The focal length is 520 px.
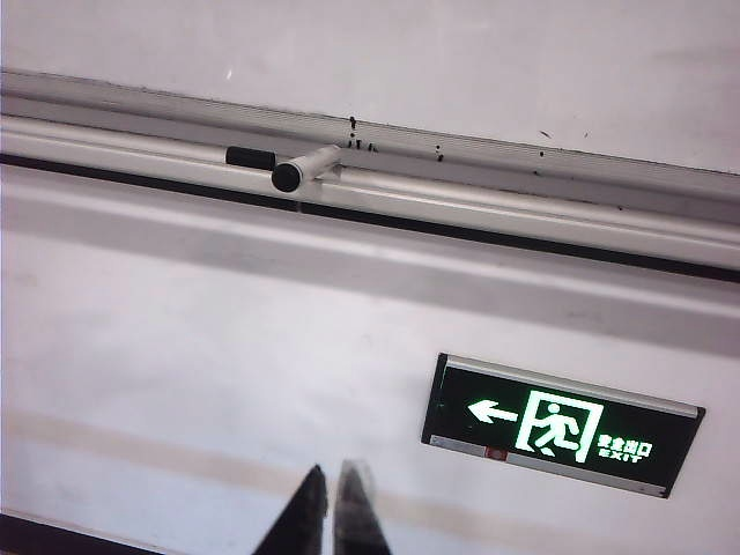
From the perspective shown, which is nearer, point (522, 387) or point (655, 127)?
point (655, 127)

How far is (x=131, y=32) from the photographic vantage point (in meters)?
0.378

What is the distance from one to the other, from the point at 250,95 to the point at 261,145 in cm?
3.5

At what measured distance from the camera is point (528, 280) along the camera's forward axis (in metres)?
0.404

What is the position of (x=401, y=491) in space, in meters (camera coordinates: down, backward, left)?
(0.207, -0.506, -0.024)

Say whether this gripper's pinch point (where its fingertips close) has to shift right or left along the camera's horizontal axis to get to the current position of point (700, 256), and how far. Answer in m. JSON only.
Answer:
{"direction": "right", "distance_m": 0.207}

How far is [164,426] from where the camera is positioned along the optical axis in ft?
1.677

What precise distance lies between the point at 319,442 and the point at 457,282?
20.8 centimetres

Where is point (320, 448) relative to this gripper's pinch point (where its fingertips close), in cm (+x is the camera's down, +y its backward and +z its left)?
(12.6, -40.2, 4.4)

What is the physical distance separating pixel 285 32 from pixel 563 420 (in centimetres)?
37.0

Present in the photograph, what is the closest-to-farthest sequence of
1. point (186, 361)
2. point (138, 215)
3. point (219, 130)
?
point (219, 130) < point (138, 215) < point (186, 361)

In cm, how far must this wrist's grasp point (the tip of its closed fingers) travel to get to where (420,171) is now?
30.7

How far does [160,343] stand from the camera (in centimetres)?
47.5

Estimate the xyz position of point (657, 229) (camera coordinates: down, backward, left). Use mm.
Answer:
(-30, -348, -185)

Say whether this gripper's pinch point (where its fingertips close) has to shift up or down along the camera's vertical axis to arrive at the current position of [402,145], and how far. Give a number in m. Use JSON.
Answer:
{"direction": "up", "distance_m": 0.131}

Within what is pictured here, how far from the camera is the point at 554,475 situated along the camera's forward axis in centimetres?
46.8

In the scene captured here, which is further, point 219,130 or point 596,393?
point 596,393

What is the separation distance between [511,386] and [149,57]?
378 millimetres

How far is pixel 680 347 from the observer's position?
1.338 feet

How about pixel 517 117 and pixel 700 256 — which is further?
pixel 517 117

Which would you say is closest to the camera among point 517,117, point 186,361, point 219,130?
point 517,117

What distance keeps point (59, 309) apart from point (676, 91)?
515 mm

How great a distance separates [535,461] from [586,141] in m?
0.276

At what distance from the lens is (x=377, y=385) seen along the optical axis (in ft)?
1.514

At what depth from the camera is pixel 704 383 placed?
0.417m

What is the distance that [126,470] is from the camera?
0.541 metres

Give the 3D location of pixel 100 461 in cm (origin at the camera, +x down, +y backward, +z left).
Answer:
(19.1, -54.2, 28.3)
